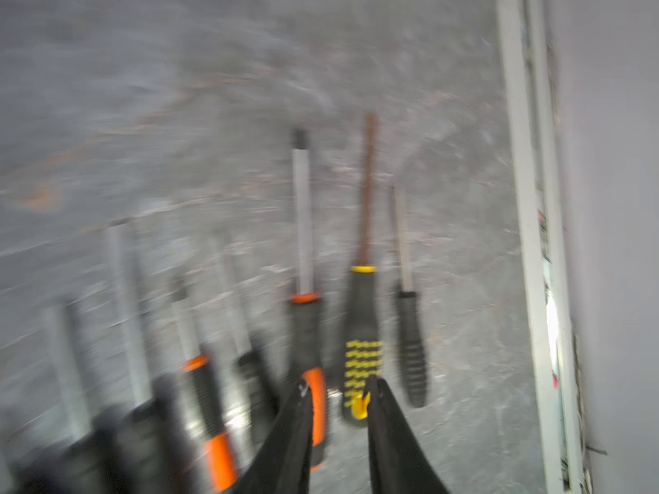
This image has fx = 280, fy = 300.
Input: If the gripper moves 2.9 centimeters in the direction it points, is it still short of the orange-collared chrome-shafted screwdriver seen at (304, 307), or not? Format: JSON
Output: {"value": true}
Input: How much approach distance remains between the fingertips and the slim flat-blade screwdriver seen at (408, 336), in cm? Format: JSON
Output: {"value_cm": 8.2}
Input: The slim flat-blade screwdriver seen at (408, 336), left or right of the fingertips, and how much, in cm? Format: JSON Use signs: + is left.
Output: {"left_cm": -4.8}
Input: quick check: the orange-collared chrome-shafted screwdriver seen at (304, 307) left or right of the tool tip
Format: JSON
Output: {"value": "left"}
